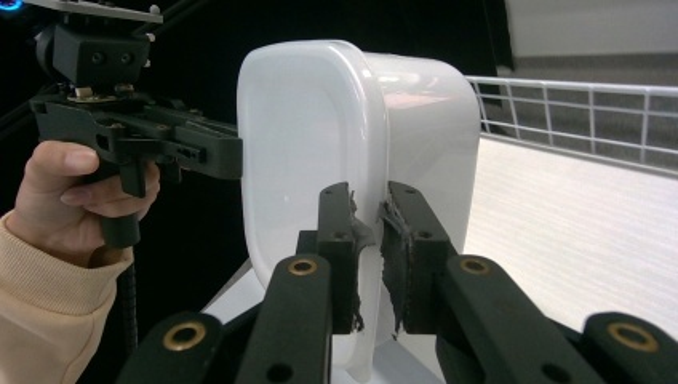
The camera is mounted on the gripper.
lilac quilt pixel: Not visible
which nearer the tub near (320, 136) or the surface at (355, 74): The surface at (355, 74)
